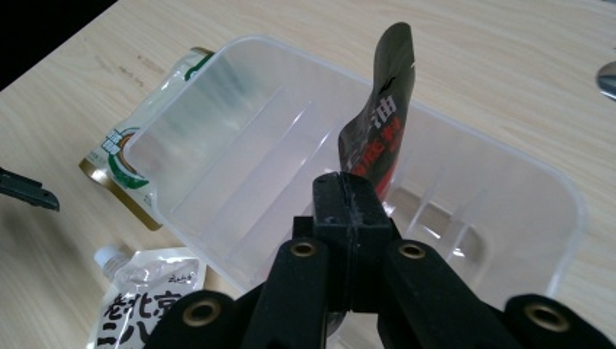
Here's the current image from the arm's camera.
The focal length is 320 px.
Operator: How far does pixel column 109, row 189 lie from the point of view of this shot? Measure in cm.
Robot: 30.1 centimetres.
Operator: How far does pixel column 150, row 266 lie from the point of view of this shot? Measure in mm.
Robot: 250 millimetres.
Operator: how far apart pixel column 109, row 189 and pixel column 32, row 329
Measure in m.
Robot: 0.125 metres.
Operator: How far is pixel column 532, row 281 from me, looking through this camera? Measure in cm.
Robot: 15.2 centimetres.
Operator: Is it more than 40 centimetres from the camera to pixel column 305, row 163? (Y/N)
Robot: N.
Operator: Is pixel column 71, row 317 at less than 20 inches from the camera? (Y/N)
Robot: Y.
